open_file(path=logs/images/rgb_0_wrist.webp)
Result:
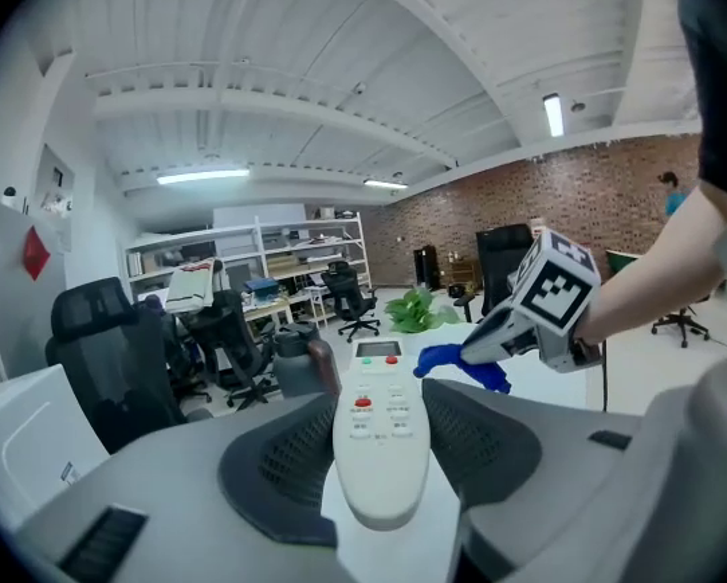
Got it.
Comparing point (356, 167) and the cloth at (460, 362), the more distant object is point (356, 167).
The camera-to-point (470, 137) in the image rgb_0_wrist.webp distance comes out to 2.75 meters.
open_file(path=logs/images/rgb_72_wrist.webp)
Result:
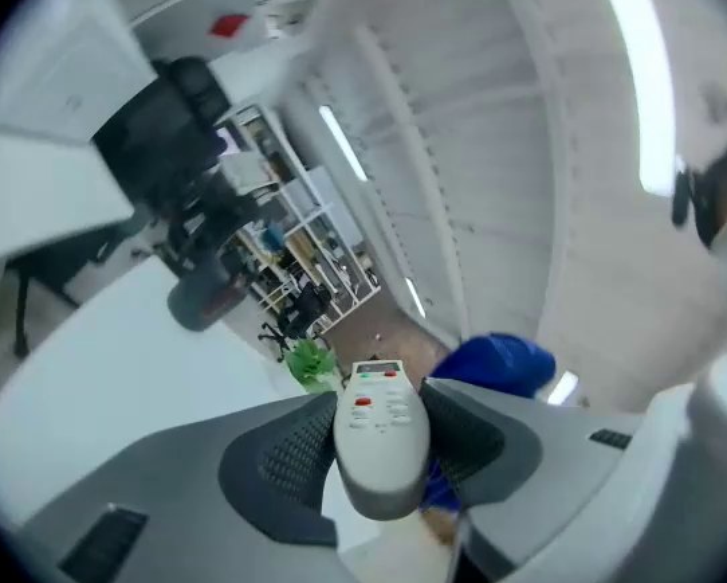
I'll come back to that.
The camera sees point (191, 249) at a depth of 1.19 meters.
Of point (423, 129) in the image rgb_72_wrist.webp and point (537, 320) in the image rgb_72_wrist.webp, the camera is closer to point (423, 129) in the image rgb_72_wrist.webp.
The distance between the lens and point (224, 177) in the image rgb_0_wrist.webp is 2.81 meters.
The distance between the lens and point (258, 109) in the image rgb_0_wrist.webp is 1.46 meters.
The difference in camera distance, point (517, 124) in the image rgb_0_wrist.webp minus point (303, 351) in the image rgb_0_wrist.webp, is 1.60 meters.
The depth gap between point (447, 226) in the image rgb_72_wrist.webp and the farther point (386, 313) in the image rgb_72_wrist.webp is 3.53 meters.
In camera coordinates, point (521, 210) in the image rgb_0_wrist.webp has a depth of 3.06 meters.
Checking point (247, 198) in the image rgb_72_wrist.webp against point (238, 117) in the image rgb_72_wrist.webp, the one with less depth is point (247, 198) in the image rgb_72_wrist.webp.
